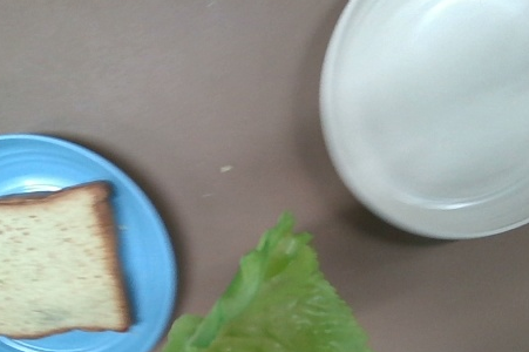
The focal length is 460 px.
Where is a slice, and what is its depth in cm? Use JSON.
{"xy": [21, 265], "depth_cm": 33.1}
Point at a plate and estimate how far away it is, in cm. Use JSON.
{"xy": [0, 166], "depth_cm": 32.7}
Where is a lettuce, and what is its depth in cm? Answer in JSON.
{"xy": [282, 337], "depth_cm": 17.2}
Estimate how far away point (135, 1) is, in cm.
30.4
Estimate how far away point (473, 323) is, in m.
0.37
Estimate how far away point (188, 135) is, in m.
0.33
